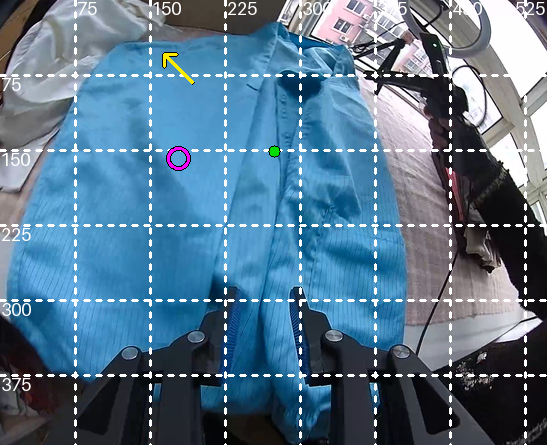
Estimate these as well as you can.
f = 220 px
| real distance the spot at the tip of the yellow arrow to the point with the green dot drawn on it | 11.3in. |
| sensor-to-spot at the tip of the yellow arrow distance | 10.7in. |
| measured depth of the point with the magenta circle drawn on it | 7.2in. |
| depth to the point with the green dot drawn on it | 9.2in. |
